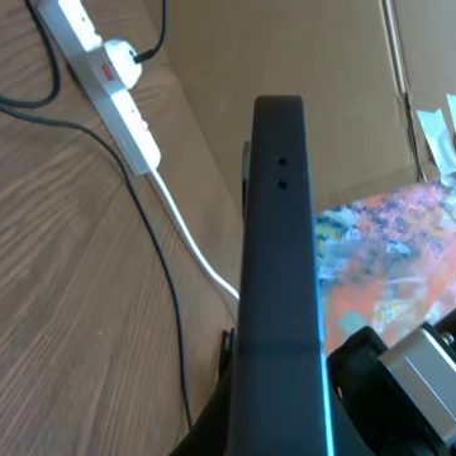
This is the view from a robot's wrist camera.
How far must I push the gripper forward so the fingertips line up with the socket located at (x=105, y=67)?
39.7 centimetres
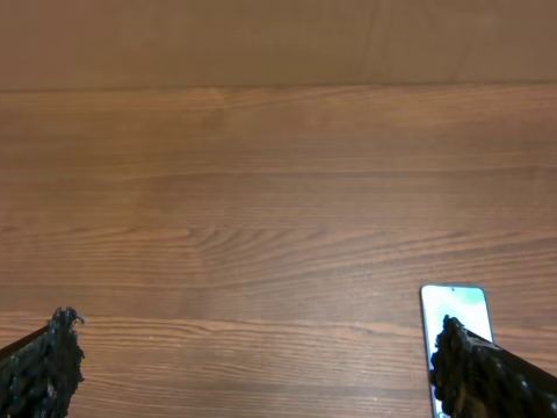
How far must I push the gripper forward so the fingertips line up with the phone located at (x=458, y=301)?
29.2 centimetres
